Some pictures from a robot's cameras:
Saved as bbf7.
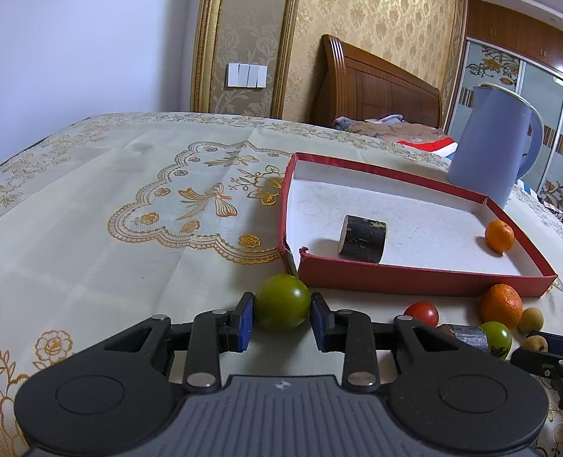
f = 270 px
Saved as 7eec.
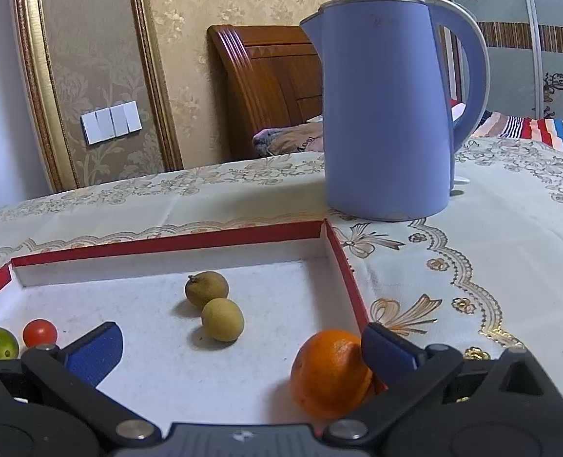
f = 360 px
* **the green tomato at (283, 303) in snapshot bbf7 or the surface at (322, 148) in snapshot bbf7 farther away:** The surface at (322, 148) in snapshot bbf7
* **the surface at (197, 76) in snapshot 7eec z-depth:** 1156mm
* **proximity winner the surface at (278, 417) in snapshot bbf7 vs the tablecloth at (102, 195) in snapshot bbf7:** The surface at (278, 417) in snapshot bbf7
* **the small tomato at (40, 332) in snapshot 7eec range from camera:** 216mm
